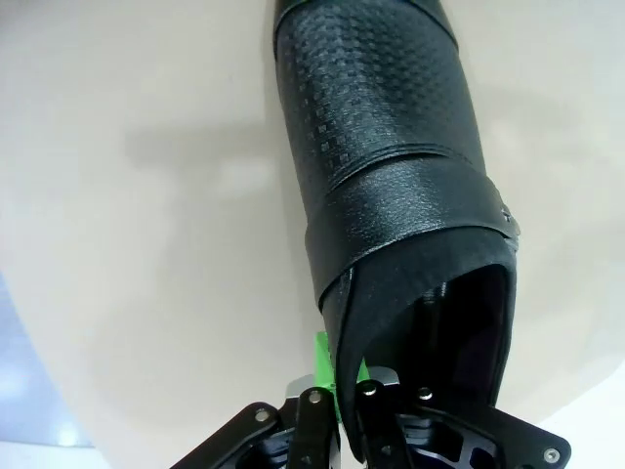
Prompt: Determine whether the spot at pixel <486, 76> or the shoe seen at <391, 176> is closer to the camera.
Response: It's the shoe seen at <391, 176>.

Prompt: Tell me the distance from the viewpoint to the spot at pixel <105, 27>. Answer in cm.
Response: That's 12.9 cm.

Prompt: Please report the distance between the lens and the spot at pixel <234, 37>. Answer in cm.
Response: Around 14.6 cm.

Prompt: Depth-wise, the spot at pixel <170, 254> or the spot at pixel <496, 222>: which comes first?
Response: The spot at pixel <496, 222>, I think.

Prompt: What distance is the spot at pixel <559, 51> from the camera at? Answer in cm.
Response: The camera is 17.6 cm from the spot at pixel <559, 51>.

